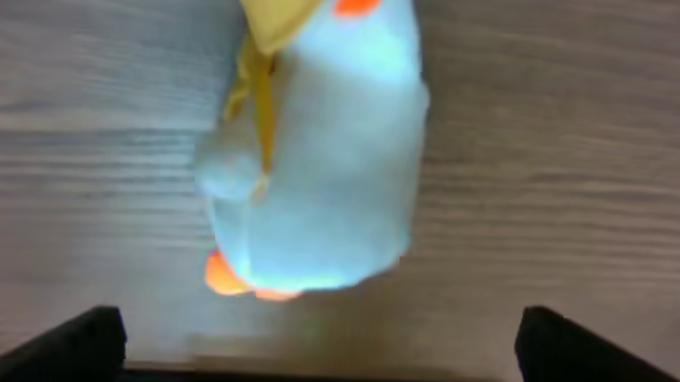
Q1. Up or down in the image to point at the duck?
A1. up

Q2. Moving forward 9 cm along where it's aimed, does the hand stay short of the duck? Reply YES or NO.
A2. NO

